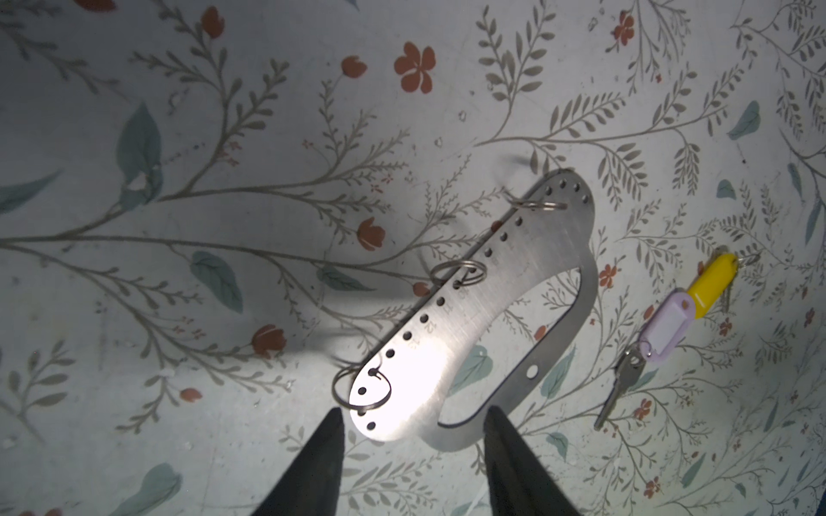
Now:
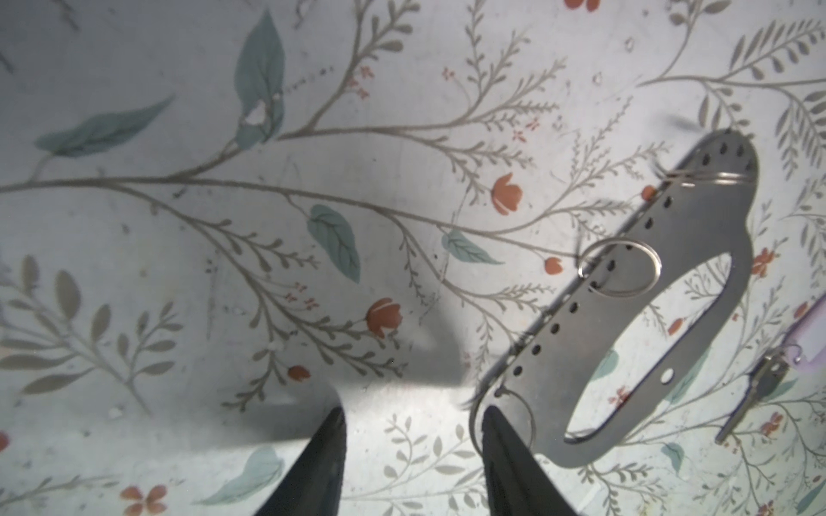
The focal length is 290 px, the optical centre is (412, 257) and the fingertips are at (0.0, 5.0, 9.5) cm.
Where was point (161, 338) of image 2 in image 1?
[53, 372]
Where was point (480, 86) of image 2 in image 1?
[337, 152]
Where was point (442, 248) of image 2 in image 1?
[317, 280]
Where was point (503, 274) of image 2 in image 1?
[376, 298]
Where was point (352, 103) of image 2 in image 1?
[224, 169]
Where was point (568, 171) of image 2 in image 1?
[424, 213]
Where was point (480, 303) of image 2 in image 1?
[358, 323]
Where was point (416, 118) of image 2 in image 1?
[282, 178]
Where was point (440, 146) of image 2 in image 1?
[307, 199]
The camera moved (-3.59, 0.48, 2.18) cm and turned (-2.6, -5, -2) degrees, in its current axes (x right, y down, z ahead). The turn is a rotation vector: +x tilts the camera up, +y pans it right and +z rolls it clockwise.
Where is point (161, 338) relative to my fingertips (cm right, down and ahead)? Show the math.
Match in image 1: (53, 372)
Lens distortion: small
Corrected for the turn = (53, 372) rotated by (2.6, 5, 2) degrees = (112, 336)
Parallax in x = 112 - 161 = -49 px
Pixels from centre = 112 - 412 = -300 px
Depth = (focal length · move right - pixels from centre · move ahead) / parallax = (290 · (-3.59) - (-300) · 2.18) / (-49) = (-1041.1 - (-654)) / (-49) = -387.1 / (-49) = 7.9 cm
Right of the camera = (x - centre x) · depth / focal length = (161 - 412) · 7.9 / 290 = -6.8 cm
Down from the camera = (y - centre y) · depth / focal length = (338 - 257) · 7.9 / 290 = 2.2 cm
Offset = (right, down, depth) - fingertips = (-6.8, 2.2, 7.9) - (0.0, 5.0, 9.5) = (-6.8, -2.8, -1.6) cm
Would the fingertips close on that exact spot? no
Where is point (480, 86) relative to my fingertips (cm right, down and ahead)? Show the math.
Match in image 1: (337, 152)
Lens distortion: small
Corrected for the turn = (337, 152) rotated by (2.6, 5, 2) degrees = (366, 137)
Parallax in x = 366 - 480 = -114 px
Pixels from centre = 366 - 412 = -46 px
Depth = (focal length · move right - pixels from centre · move ahead) / parallax = (290 · (-3.59) - (-46) · 2.18) / (-114) = (-1041.1 - (-100.28)) / (-114) = -940.82 / (-114) = 8.3 cm
Right of the camera ≈ 1.9 cm
Down from the camera ≈ -4.6 cm
Offset = (right, down, depth) - fingertips = (1.9, -4.6, 8.3) - (0.0, 5.0, 9.5) = (1.9, -9.6, -1.2) cm
Would the fingertips close on that exact spot? no
